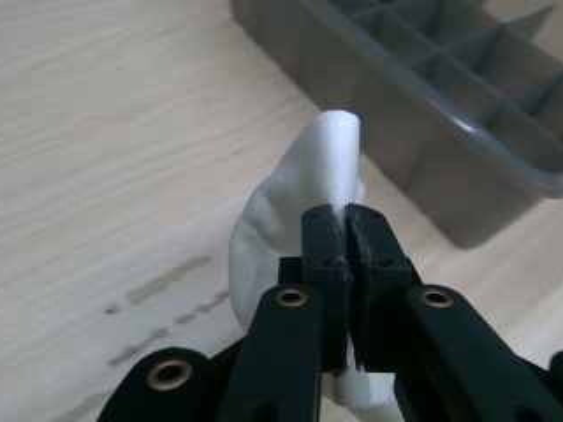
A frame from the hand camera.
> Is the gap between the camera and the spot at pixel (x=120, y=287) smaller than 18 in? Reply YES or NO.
YES.
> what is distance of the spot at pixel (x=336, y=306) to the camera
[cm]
It's about 7.8 cm away.
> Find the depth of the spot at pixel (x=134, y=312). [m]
Roughly 0.195 m from the viewpoint.
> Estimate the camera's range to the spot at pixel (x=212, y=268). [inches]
That's 8.3 in.
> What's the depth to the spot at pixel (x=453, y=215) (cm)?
It's about 21.4 cm away.
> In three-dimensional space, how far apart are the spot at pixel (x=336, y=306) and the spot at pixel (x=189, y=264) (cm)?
It's about 14.6 cm.
